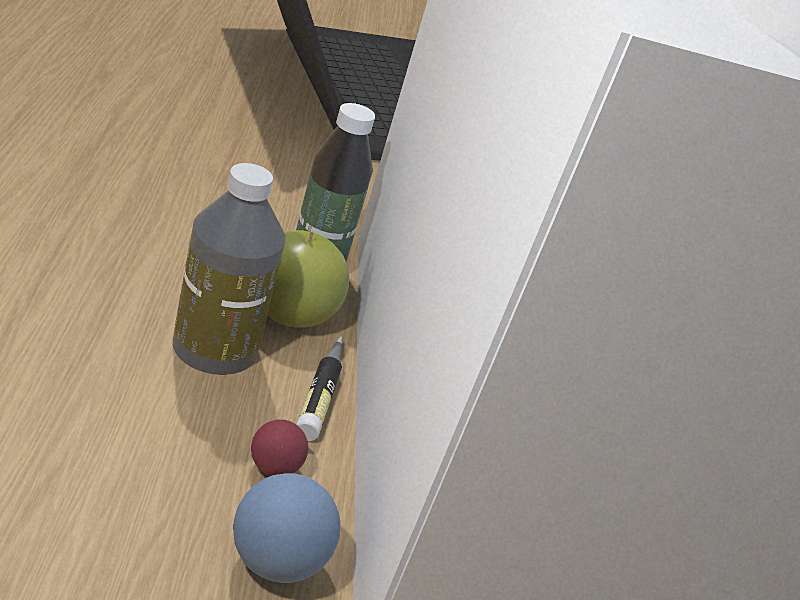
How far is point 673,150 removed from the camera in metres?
0.383

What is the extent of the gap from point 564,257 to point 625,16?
0.098 meters

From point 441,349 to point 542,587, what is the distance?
141 millimetres

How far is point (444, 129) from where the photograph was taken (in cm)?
64.9

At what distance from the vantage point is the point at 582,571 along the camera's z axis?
0.531 metres

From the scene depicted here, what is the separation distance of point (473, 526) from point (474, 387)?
0.092m

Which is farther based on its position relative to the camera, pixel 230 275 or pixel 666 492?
pixel 230 275

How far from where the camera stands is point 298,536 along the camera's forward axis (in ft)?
1.930

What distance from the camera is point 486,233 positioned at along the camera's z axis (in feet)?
1.600

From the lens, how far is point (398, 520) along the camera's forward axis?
55.0 centimetres

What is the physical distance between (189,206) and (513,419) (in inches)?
21.89

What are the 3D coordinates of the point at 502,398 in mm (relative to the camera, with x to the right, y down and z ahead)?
(47, 45, 456)

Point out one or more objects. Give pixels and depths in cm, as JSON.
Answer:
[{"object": "bottle", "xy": [229, 276], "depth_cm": 70.9}, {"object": "ball", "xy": [286, 528], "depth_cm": 58.7}]

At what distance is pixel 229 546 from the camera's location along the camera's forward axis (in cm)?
63.8

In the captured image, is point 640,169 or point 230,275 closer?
point 640,169

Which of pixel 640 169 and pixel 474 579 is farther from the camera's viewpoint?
pixel 474 579

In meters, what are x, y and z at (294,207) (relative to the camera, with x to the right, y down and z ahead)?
(-0.105, -0.092, 0.987)

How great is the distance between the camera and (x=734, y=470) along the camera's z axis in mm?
488
